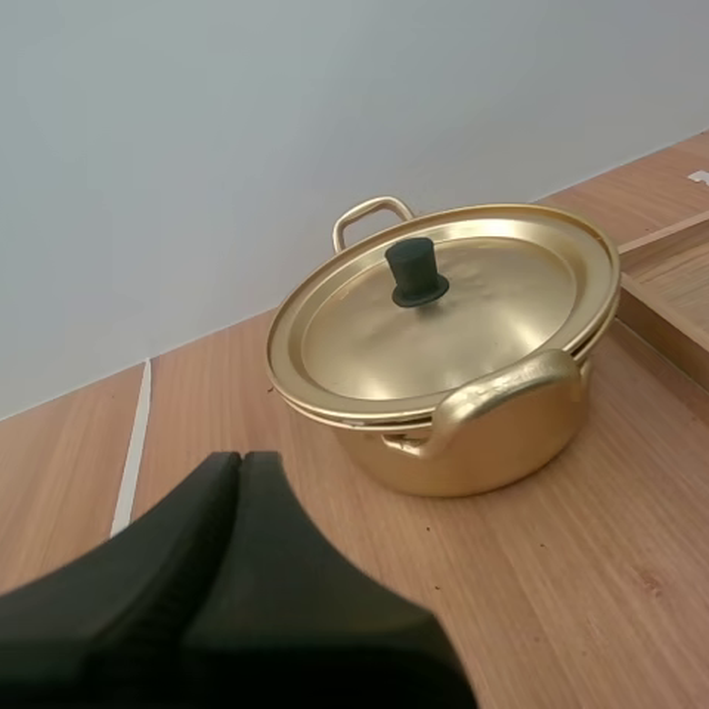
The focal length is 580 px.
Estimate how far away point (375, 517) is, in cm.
28.2
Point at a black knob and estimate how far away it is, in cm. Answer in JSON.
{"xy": [411, 257], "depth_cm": 26.3}
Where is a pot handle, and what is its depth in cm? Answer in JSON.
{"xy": [548, 372], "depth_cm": 18.6}
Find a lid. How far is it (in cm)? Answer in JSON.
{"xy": [378, 336], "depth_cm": 27.2}
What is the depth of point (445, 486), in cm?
25.7
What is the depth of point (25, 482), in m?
0.431
